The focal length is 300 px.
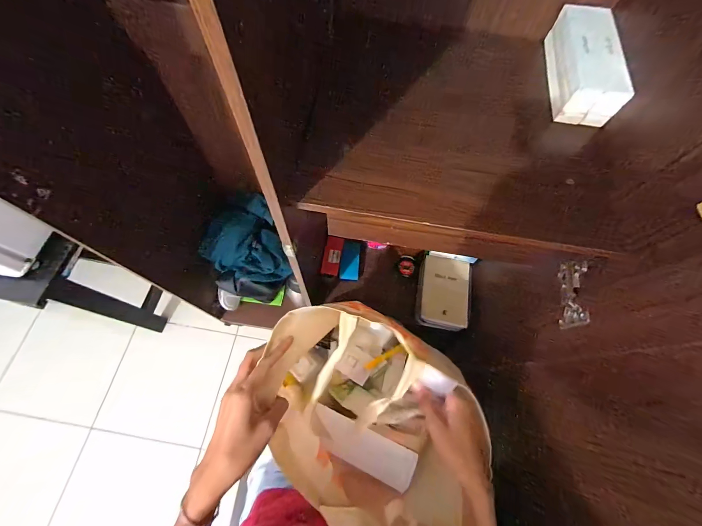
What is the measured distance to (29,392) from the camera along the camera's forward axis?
1128 millimetres

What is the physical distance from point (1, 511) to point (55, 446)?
237 mm

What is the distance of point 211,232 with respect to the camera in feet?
2.80

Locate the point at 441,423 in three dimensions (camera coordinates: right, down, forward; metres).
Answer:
(0.119, 0.211, 0.390)

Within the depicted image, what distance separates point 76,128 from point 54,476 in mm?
1634

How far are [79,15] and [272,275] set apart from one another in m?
0.65

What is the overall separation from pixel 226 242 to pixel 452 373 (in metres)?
0.70

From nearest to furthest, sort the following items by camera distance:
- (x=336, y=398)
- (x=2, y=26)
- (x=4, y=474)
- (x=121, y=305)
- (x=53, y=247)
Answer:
(x=2, y=26), (x=336, y=398), (x=53, y=247), (x=121, y=305), (x=4, y=474)

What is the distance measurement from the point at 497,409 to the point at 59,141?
0.80 meters

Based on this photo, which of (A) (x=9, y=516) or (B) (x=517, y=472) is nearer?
(B) (x=517, y=472)

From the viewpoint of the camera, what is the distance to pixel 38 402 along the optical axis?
1.16 metres

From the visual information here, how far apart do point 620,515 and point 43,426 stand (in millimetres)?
1834

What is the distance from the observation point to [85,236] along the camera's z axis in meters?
0.56

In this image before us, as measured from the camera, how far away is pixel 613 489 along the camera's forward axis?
300 mm

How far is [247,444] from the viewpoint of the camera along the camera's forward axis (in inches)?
12.91

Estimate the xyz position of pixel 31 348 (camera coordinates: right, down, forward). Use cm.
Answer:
(-120.5, 32.2, 111.9)

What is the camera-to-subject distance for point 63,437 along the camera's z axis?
128.2 cm

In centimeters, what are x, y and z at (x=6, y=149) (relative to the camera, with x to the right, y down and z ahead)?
(-45.2, -14.9, 38.9)

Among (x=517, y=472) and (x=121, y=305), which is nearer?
(x=517, y=472)

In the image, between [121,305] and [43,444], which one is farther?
[43,444]

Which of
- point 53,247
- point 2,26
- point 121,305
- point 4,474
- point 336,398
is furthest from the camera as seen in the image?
point 4,474

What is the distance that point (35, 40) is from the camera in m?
0.39

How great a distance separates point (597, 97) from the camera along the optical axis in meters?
0.36
